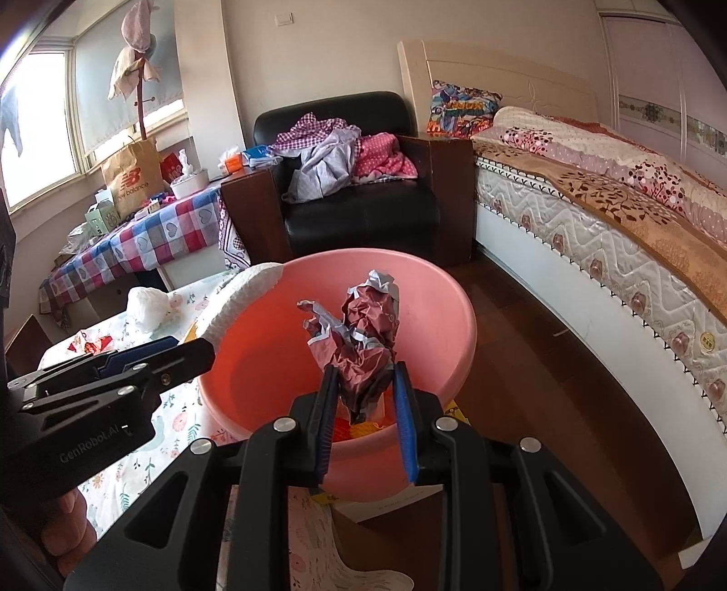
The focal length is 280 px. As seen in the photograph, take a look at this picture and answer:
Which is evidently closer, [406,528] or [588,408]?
[406,528]

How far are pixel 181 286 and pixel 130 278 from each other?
0.714 metres

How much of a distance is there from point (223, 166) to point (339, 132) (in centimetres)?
58.1

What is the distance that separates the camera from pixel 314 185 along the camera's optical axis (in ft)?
3.099

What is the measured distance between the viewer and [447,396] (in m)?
0.143

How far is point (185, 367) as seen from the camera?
0.116 m

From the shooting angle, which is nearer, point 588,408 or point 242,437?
point 242,437

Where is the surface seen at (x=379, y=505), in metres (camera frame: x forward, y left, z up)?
(0.395, -0.026, -0.360)

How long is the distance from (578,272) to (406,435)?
31.00 inches

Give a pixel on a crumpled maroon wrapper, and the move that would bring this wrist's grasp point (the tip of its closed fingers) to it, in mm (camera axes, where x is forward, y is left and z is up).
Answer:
(364,337), offset (0, 1, 19)

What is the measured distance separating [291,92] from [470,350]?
1626 millimetres

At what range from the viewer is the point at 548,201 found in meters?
0.645

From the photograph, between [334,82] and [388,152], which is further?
[334,82]

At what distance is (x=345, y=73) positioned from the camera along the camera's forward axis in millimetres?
1180

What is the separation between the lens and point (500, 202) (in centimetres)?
87.8

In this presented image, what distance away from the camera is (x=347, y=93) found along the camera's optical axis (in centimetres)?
125.2

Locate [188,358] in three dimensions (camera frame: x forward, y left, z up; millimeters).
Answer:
(119, 89, -30)

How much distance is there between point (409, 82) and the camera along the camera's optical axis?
117.1 centimetres
